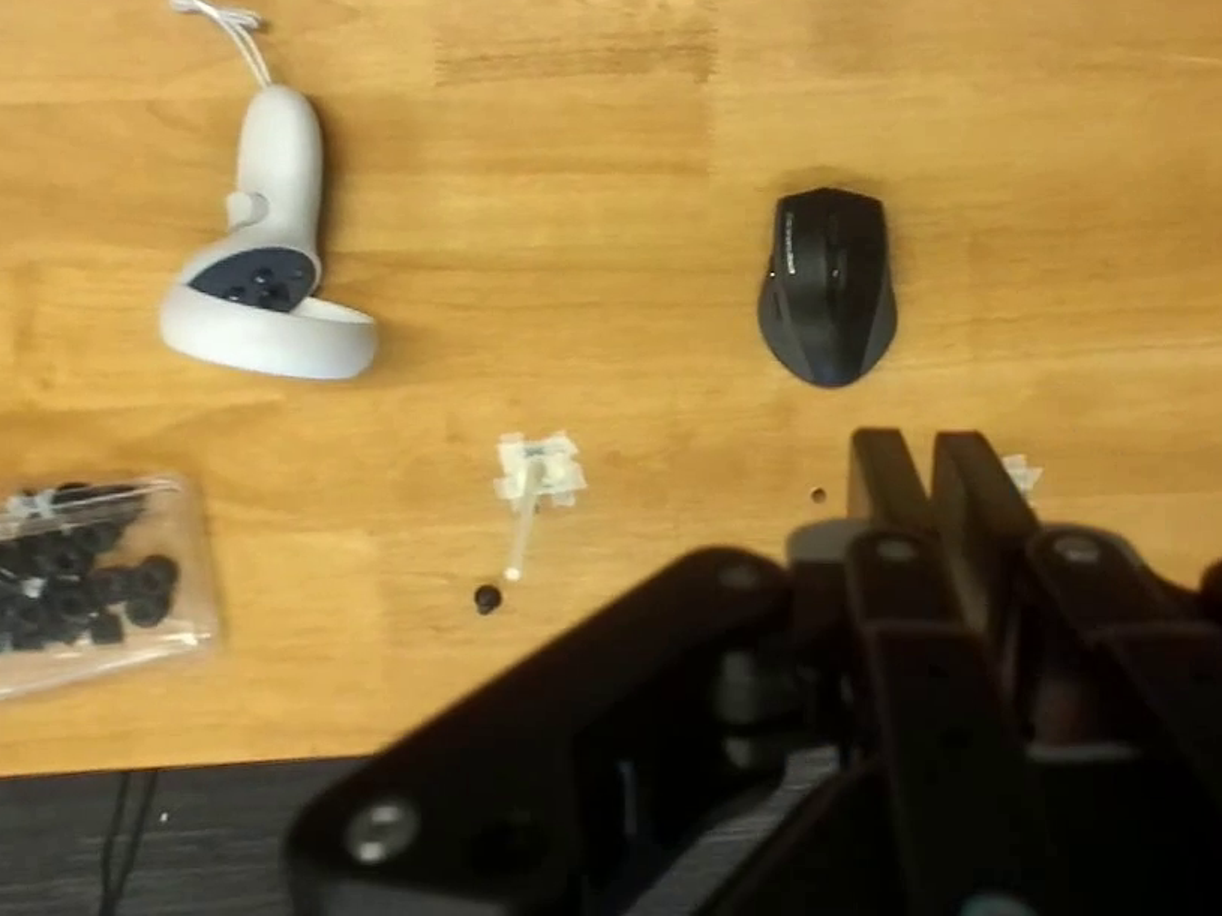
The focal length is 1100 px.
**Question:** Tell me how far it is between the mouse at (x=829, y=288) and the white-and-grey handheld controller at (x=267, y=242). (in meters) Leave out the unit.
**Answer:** 0.27

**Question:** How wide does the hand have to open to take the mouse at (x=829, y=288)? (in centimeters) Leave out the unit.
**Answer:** 7

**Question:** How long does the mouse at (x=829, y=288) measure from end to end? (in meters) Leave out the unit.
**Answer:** 0.10

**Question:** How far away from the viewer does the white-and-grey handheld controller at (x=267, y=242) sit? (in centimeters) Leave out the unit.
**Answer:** 52

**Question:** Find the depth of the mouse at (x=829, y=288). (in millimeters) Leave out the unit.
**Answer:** 550

